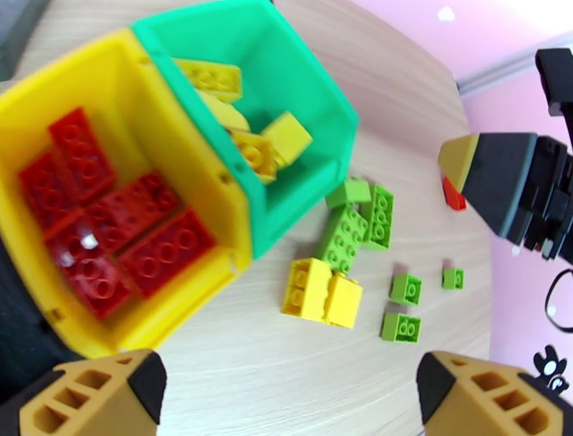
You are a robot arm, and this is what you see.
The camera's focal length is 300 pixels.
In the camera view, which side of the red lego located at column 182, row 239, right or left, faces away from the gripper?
left
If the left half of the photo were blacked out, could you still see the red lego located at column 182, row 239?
no
